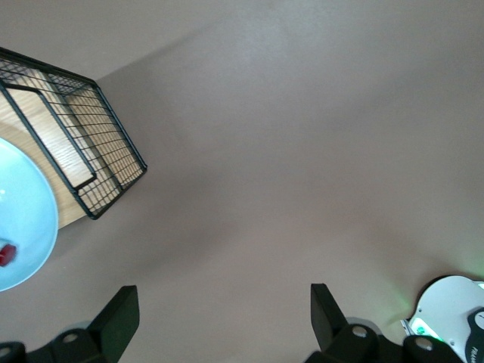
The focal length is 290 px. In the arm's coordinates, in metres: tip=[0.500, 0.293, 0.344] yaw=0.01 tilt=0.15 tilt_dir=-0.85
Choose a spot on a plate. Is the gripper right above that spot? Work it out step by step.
Plate: at (29, 215)
Where the gripper would land: (215, 171)
Error right in the picture ≈ -0.206 m
Error up in the picture ≈ -0.011 m
Picture right, in the arm's axes = (cos(yaw), sin(yaw)) = (cos(0.01), sin(0.01)) = (1.000, 0.010)
Picture up, in the arm's axes = (-sin(yaw), cos(yaw)) = (-0.010, 1.000)
Move = error right × picture right + error up × picture up = -0.206 × (1.000, 0.010) + (-0.011) × (-0.010, 1.000) = (-0.206, -0.013) m
New position = tip + move = (0.500, 0.293) + (-0.206, -0.013) = (0.294, 0.280) m
Length of the move = √((-0.206)² + (-0.013)²) = 0.206 m
Lined up (within 0.02 m)? 0.206 ≥ 0.02, so no
